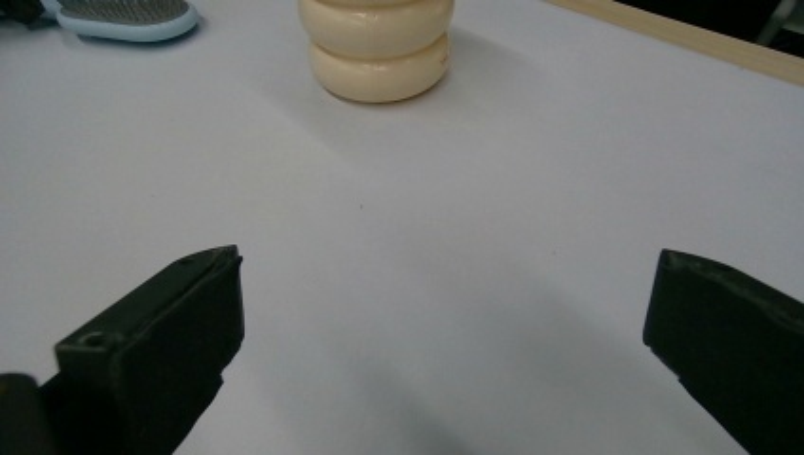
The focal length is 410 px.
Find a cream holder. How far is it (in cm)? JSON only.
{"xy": [380, 40], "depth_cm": 24.5}
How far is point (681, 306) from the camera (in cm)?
8.1
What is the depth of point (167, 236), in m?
0.219
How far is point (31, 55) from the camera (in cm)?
34.6
